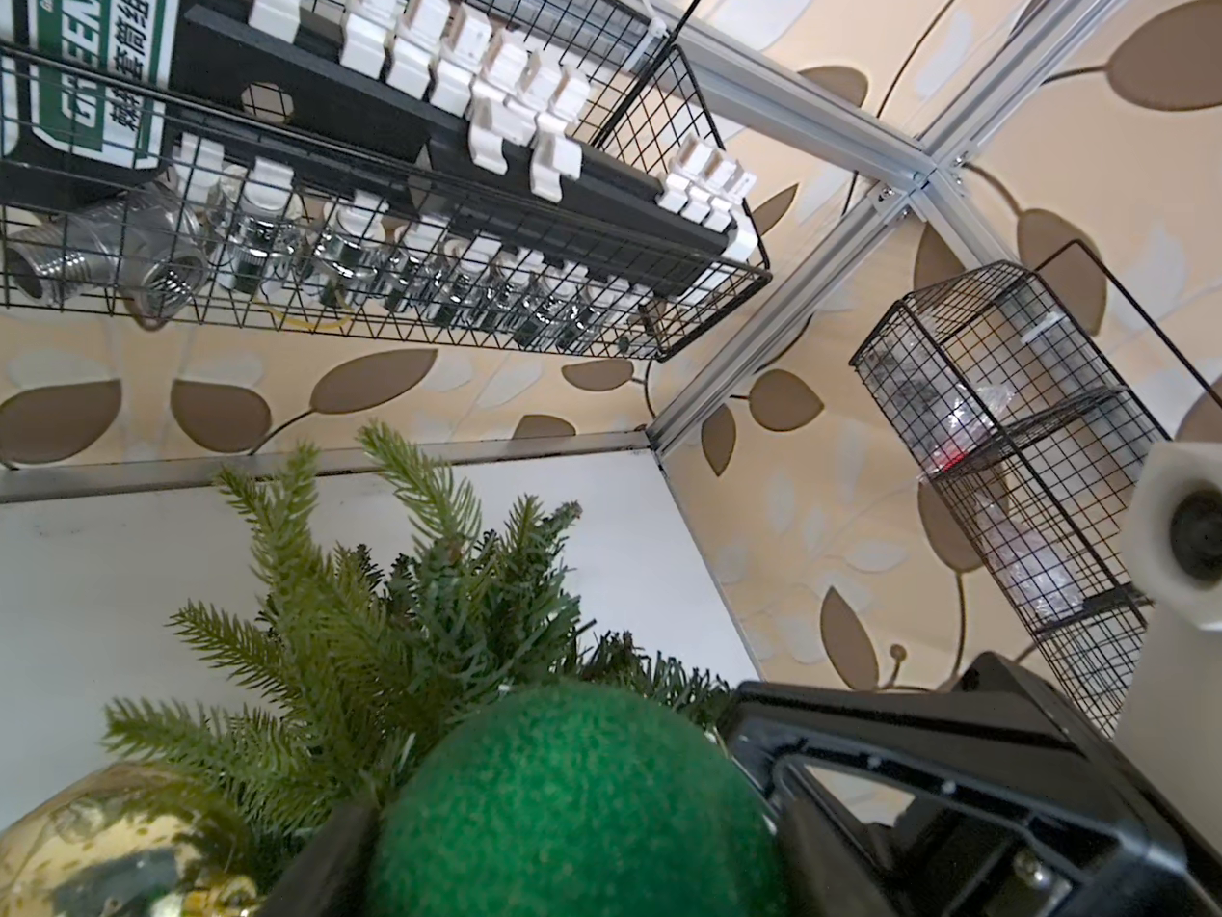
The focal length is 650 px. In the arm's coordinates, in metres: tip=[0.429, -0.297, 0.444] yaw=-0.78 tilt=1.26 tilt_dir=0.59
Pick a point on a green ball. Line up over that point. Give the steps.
Green ball: pixel (575, 875)
Where the gripper would land: (576, 837)
Gap right in the picture ≈ -0.013 m
Gap up in the picture ≈ -0.009 m
Picture right, in the arm's axes = (cos(yaw), sin(yaw)) = (cos(-0.78), sin(-0.78)) = (0.711, -0.703)
Picture up, in the arm's axes = (-sin(yaw), cos(yaw)) = (0.703, 0.711)
Move = gap right * picture right + gap up * picture up = -0.013 * (0.711, -0.703) + (-0.009) * (0.703, 0.711) = (-0.016, 0.003) m
New position = tip + move = (0.429, -0.297) + (-0.016, 0.003) = (0.413, -0.294) m
Length of the move = sqrt((-0.016)^2 + 0.003^2) = 0.016 m
Lined up before the move (within 0.02 m)? 0.016 < 0.02, so yes
